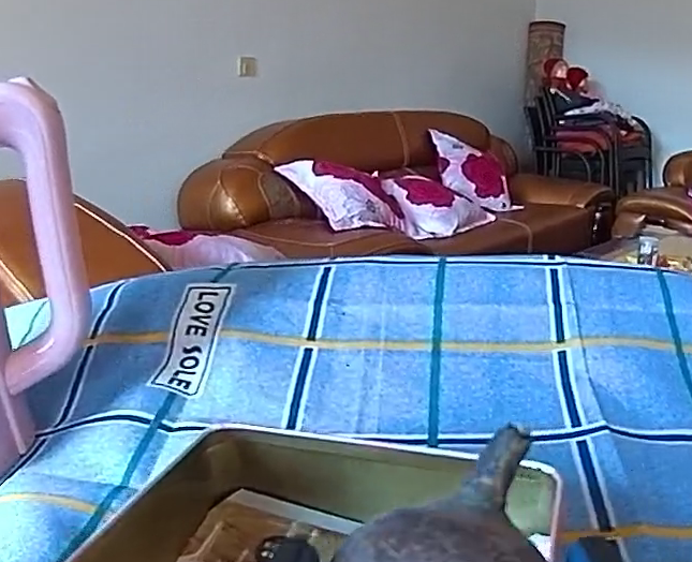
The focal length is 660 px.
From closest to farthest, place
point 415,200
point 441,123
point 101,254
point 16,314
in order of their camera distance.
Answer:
point 16,314 < point 101,254 < point 415,200 < point 441,123

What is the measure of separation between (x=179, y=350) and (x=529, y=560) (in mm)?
342

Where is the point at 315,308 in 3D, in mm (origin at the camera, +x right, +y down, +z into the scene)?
(-20, 17, 426)

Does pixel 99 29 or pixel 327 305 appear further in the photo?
pixel 99 29

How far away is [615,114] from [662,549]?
4005 millimetres

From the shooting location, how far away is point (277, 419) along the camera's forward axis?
35.8 centimetres

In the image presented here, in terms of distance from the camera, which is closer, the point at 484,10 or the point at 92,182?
the point at 92,182

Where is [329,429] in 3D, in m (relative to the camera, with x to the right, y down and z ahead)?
(-0.009, 0.080, 0.349)

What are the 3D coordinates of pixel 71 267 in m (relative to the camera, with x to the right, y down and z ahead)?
(-0.147, -0.011, 0.330)

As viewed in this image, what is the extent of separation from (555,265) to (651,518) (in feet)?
0.72

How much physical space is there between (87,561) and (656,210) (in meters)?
3.40

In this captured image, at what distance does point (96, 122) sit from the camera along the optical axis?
2274mm

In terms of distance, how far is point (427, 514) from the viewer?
0.11m

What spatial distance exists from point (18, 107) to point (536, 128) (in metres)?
4.00

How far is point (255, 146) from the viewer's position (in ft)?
8.68

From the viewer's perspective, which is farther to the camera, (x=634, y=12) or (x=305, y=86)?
(x=634, y=12)

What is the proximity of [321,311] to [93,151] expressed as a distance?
2142 mm

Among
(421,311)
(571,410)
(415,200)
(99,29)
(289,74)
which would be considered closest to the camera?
(571,410)

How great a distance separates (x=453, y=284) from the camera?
0.43m

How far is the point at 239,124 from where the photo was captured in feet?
9.01

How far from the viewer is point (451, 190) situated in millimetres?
2771

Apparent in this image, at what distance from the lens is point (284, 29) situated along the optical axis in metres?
2.85

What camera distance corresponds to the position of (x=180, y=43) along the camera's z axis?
247.5cm
